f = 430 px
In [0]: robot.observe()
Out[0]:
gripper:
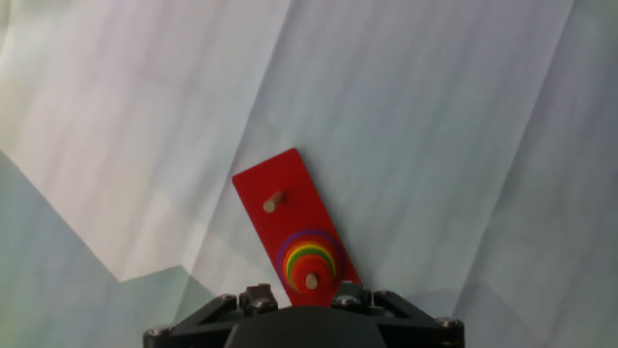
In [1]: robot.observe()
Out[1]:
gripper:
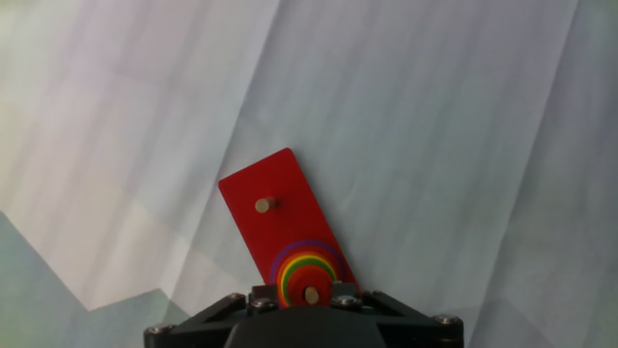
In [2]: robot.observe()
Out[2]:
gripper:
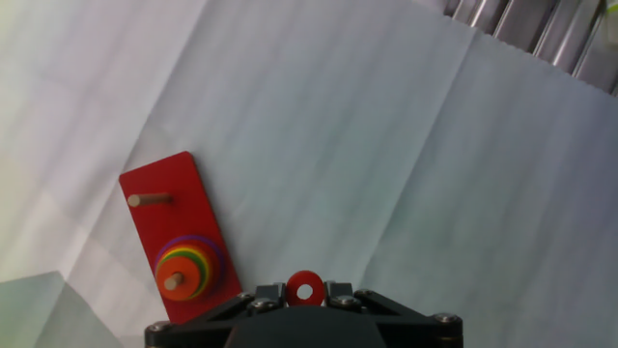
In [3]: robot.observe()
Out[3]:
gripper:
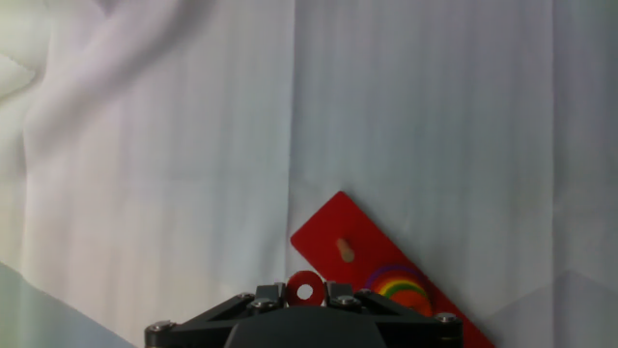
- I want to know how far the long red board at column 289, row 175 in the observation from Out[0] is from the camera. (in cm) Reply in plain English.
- About 35.2 cm from the camera.
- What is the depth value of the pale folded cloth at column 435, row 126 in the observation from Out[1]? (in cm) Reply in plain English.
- Somewhere near 33.2 cm.
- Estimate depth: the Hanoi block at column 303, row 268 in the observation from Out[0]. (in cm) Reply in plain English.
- About 30.7 cm.
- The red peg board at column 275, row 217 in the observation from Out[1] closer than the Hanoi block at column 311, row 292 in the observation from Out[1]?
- no
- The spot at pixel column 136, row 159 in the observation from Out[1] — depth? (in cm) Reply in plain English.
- 32.1 cm from the camera.
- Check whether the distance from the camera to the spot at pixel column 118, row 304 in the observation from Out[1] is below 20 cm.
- no
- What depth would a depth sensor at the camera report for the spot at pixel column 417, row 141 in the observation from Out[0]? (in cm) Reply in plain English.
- About 36.3 cm.
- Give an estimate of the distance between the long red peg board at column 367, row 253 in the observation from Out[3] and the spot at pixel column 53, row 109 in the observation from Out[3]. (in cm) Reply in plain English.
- My estimate is 27.3 cm.
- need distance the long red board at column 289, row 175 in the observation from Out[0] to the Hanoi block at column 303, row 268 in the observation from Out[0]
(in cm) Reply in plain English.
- Approximately 8.0 cm.
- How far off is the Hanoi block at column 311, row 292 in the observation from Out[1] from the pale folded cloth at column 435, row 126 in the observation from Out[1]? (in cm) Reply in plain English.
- It's about 16.1 cm.
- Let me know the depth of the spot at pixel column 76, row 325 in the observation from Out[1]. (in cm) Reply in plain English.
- Approximately 31.3 cm.
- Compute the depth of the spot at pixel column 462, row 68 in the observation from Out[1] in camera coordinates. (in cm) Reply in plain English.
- Roughly 33.5 cm.
